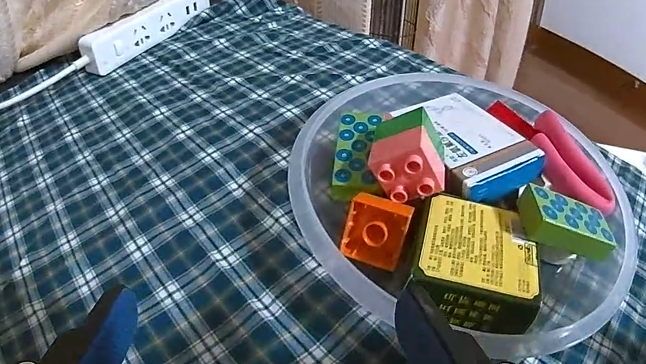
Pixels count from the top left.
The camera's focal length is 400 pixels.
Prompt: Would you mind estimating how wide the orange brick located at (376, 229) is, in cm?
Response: 3.2 cm

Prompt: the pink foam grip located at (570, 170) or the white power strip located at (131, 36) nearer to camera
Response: the pink foam grip

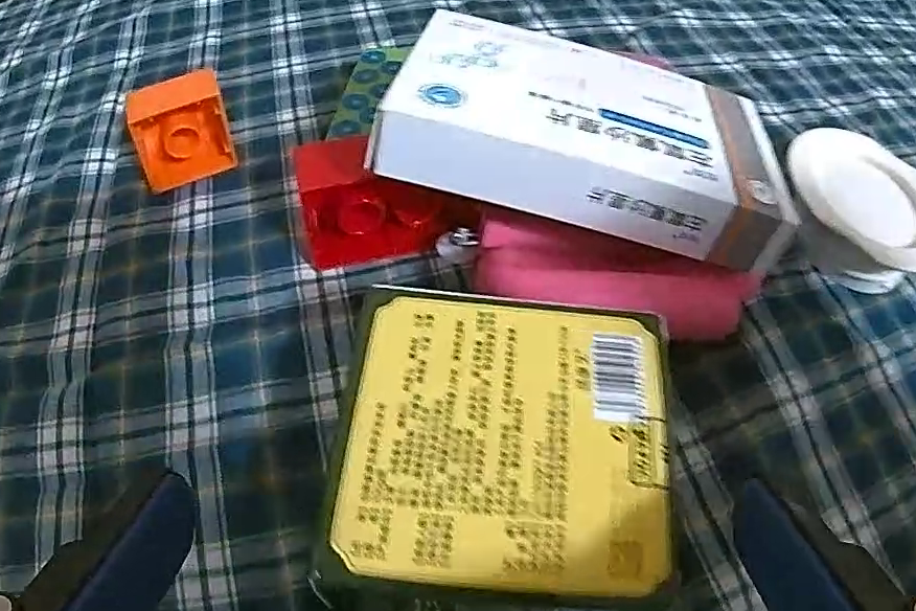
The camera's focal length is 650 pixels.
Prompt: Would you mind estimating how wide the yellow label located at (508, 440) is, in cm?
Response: 6.0 cm

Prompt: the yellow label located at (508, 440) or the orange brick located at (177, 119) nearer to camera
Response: the yellow label

